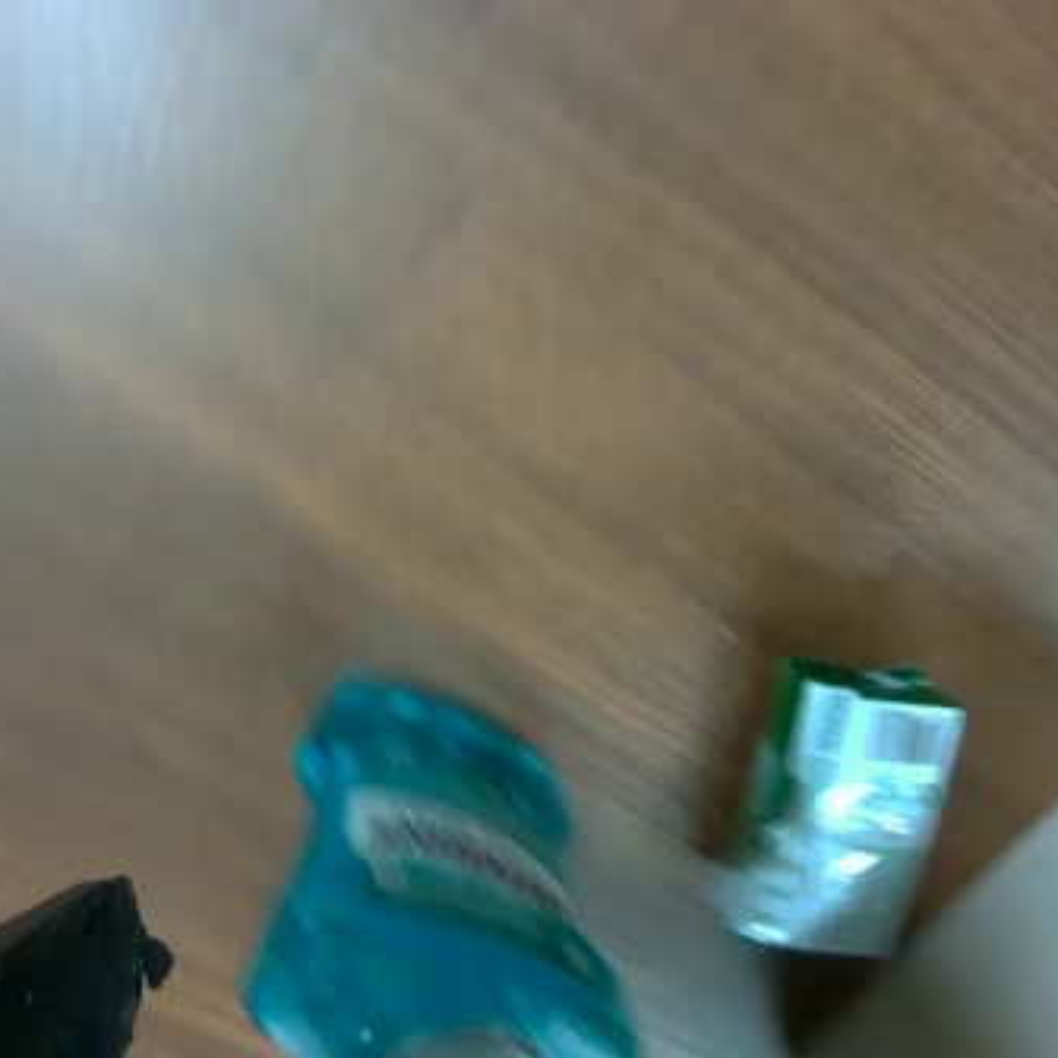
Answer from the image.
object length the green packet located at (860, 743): 88 mm
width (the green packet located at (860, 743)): 57 mm
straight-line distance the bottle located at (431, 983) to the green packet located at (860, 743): 162 mm
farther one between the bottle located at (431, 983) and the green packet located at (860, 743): the green packet
